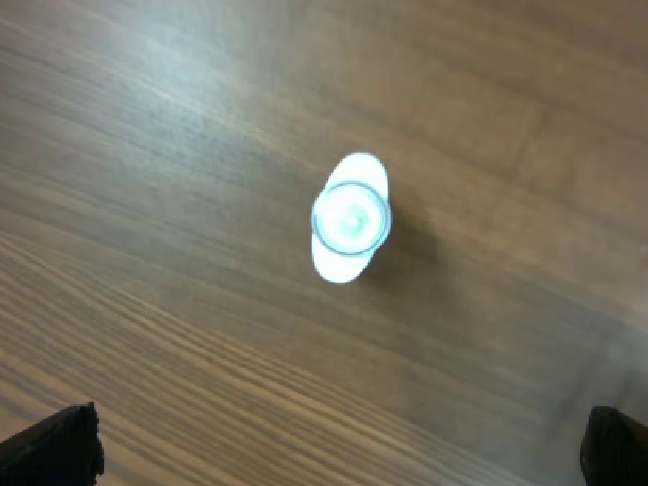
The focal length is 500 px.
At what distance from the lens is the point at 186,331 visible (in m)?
0.338

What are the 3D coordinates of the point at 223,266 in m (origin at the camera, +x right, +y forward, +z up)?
(-0.066, 0.333, -0.016)

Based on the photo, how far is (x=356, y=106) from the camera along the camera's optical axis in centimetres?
32.2

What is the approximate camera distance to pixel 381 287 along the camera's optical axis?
329mm

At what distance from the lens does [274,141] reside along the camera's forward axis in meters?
0.326

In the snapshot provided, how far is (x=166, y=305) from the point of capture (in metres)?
0.337

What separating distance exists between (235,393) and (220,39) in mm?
232

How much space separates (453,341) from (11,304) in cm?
29.7

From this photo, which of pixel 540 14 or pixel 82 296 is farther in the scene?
pixel 82 296

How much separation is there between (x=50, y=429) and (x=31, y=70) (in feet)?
1.052

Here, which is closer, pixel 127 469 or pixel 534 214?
pixel 534 214

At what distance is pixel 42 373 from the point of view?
1.133 ft

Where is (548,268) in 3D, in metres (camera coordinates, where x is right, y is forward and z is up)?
(0.147, 0.322, -0.017)

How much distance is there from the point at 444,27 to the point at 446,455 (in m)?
0.281

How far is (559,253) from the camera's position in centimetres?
32.1

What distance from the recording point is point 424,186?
32.3 centimetres

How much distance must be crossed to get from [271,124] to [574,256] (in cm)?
21.5

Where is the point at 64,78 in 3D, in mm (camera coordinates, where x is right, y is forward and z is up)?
(-167, 331, 106)

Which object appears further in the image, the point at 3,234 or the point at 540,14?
the point at 3,234

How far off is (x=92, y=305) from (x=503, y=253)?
0.275 metres

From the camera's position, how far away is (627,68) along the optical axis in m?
0.311
